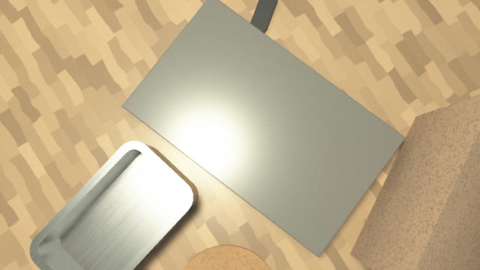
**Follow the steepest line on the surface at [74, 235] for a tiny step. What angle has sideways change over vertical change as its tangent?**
90 degrees

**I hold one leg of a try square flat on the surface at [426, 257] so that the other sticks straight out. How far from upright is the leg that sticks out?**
49 degrees

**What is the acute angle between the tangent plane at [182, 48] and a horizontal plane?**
0 degrees

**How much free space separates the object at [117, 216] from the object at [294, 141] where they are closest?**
1.2 centimetres

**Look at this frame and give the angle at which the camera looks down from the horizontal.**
84 degrees

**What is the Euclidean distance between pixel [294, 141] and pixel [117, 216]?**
16.6 centimetres

